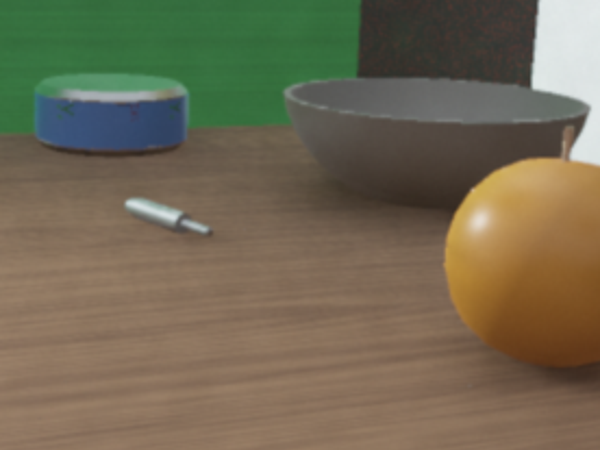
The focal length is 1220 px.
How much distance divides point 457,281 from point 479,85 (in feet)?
1.009

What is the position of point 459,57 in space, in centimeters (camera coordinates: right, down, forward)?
(35.9, -37.5, 276.3)

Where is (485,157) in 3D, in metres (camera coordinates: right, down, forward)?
(0.080, -0.029, 0.528)

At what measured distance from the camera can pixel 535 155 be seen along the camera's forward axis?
1.769 ft

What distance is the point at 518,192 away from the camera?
34.9 centimetres

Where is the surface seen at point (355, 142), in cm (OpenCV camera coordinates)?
(2.4, -3.6, 53.7)

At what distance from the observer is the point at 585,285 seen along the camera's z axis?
0.337 m

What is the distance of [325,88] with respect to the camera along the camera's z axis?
632 millimetres

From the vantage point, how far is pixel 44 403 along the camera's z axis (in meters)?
0.326

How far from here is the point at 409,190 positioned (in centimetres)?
54.7

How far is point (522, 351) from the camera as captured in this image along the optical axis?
35.3 cm

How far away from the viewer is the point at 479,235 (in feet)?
1.149

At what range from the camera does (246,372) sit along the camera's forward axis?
0.354m
